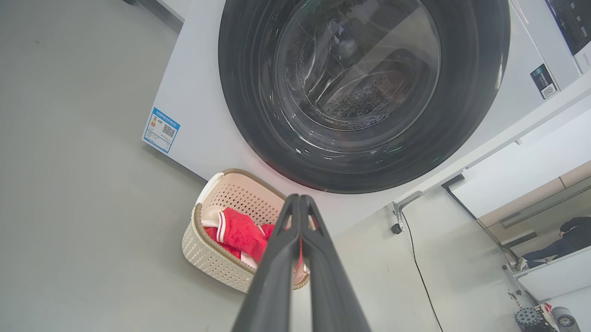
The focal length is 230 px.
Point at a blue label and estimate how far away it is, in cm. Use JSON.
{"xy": [160, 130], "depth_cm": 50.0}
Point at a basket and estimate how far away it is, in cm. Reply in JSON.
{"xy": [207, 251], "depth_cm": 37.6}
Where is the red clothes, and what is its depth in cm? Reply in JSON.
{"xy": [239, 233], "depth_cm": 44.6}
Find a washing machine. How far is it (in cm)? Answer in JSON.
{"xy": [202, 124], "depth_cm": 47.5}
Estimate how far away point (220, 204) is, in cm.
55.1
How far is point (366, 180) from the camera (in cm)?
45.3
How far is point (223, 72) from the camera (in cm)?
38.2
